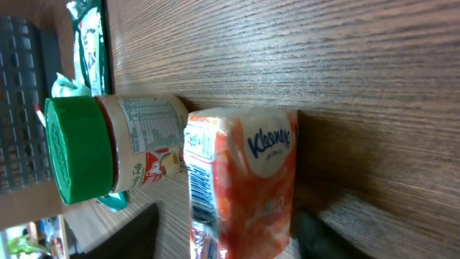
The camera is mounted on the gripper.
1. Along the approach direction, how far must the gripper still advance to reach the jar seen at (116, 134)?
About 4.6 centimetres
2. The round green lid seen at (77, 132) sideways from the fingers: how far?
Left by 7.9 centimetres
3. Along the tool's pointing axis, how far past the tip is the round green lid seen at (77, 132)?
About 3.7 centimetres
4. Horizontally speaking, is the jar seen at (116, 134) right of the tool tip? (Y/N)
N
